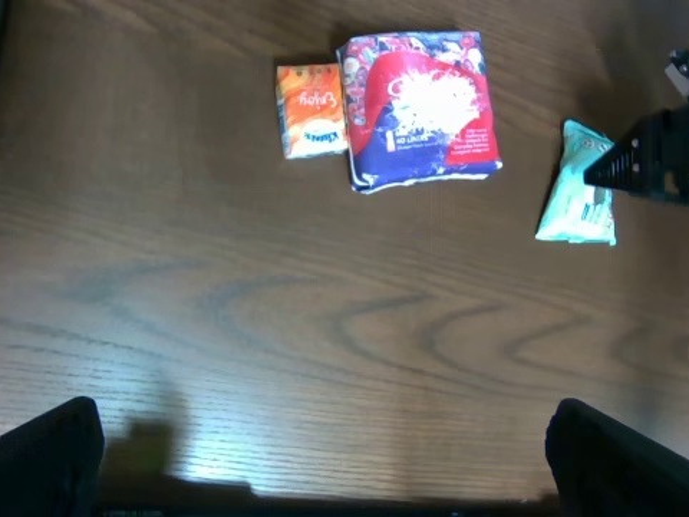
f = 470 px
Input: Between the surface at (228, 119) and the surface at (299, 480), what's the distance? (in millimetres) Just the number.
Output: 330
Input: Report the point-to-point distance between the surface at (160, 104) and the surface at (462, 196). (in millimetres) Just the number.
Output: 294
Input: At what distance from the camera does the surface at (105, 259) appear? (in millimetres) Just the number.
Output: 373
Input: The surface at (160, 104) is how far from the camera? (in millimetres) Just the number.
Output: 384
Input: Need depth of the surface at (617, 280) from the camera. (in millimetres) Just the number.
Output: 530
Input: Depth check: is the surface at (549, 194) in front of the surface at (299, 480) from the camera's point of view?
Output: no
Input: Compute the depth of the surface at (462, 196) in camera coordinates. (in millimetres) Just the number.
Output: 471
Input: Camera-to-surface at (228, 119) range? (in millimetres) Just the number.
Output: 402
